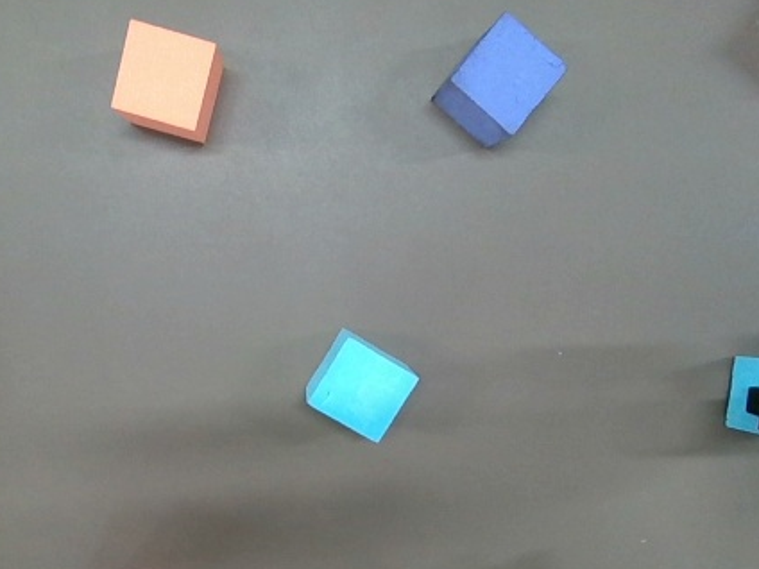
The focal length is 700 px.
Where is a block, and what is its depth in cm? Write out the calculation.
Pixel: (509, 72)
Edges: (467, 54), (533, 109)
Apparent size = √((533 - 467)² + (109 - 54)²) = 86 px
True size ≈ 5.9 cm
Depth = focal length × true size / apparent size = 700 × 5.9 / 86 = 48.0 cm
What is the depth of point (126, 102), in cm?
47.3
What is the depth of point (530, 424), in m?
0.58
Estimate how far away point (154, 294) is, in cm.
55.9
